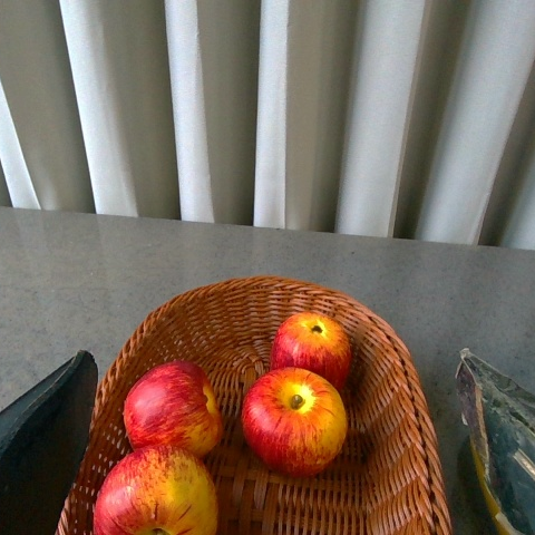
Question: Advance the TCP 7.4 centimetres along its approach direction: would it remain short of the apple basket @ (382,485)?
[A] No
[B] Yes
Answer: B

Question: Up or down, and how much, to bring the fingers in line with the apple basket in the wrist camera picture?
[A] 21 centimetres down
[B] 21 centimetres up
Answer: A

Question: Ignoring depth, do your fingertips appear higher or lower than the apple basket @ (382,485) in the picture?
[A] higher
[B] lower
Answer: A

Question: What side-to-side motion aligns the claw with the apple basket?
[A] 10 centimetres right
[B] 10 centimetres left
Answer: A

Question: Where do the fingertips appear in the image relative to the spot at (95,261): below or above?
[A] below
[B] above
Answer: A

